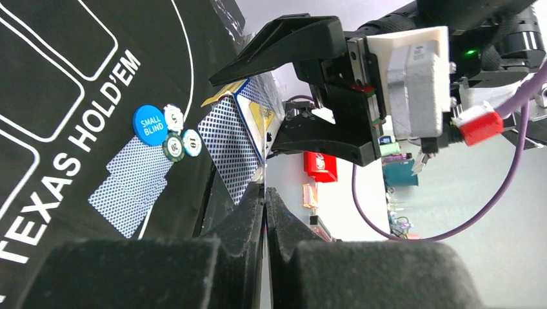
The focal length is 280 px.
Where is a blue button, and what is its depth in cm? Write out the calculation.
Position in the image: (149, 118)
Opposite edges: (146, 105), (153, 145)
Size in pixels = √((153 - 146)² + (145 - 105)²) = 41 px
Physical size ≈ 5.0 cm
Distance from the camera = focal length × physical size / size in pixels = 280 × 5.0 / 41 = 34.1 cm
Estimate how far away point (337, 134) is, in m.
0.236
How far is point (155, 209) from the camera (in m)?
0.334
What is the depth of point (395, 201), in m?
2.572
